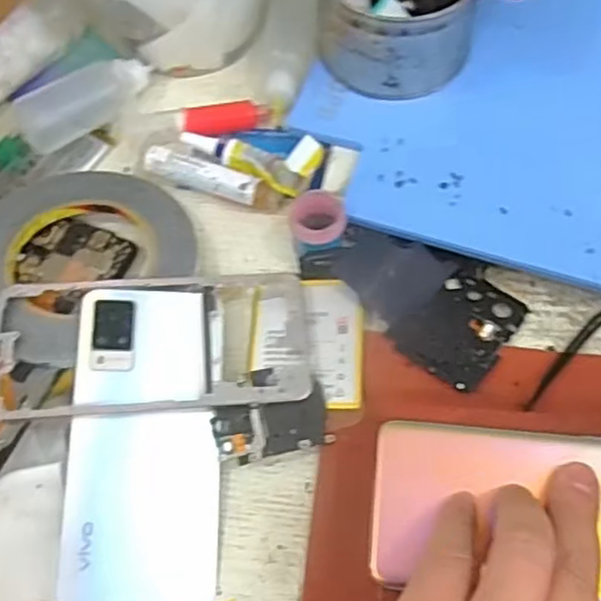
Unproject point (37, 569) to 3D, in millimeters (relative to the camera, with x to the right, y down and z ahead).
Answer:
(-125, 128, 320)

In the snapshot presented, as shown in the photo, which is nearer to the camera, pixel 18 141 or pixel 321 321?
pixel 321 321

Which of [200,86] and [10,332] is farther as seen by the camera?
[200,86]

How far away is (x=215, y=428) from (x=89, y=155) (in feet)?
0.684

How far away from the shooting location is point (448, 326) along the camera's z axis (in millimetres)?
366

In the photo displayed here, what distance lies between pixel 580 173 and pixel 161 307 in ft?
0.808

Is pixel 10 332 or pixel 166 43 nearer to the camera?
pixel 10 332

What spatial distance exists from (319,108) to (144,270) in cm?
14.4

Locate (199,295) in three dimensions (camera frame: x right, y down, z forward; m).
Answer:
(-0.053, -0.002, 0.362)

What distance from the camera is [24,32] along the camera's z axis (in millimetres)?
432

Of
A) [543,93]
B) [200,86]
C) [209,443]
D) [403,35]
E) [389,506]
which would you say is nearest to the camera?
[389,506]

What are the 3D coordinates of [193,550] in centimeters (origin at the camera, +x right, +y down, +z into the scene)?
(-5.1, 11.8, 31.8)

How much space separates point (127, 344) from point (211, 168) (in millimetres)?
123

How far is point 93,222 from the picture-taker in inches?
16.05

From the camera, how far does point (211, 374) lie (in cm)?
34.1

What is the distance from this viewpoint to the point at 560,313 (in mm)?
374

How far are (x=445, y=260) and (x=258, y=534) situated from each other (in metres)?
0.180

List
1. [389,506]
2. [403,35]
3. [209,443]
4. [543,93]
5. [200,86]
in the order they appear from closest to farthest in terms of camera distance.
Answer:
1. [389,506]
2. [209,443]
3. [403,35]
4. [543,93]
5. [200,86]

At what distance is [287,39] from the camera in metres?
0.458

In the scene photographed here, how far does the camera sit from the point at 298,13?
46.0 centimetres

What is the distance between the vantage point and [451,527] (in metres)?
0.263

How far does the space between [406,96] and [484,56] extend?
60mm

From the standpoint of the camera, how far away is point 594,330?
36.7 cm
